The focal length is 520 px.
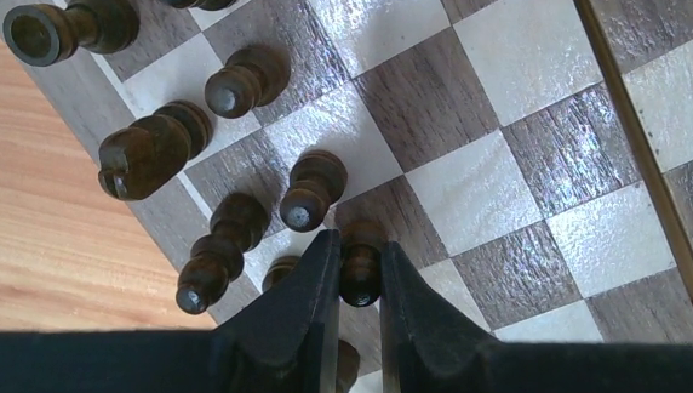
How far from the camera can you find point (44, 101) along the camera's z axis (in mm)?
185

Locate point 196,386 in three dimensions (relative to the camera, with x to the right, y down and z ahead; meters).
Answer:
(-0.010, 0.012, 0.034)

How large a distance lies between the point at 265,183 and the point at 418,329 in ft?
0.288

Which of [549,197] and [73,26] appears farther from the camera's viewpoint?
[549,197]

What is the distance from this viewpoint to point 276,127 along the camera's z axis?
0.150m

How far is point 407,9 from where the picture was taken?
131 millimetres

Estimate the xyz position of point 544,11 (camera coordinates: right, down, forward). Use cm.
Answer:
(4.9, -4.6, 12.6)

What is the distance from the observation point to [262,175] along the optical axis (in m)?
0.157

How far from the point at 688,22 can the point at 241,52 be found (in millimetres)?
111

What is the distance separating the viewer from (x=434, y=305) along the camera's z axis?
0.308 ft

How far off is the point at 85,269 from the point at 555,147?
183 mm

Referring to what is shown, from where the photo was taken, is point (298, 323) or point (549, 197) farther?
point (549, 197)

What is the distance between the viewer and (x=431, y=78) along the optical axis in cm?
13.7

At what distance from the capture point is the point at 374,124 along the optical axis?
0.475ft

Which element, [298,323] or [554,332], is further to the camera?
[554,332]

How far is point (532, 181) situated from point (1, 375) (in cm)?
13.5

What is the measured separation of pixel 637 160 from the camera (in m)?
0.138

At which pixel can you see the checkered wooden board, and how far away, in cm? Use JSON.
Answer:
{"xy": [567, 130], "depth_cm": 13.7}
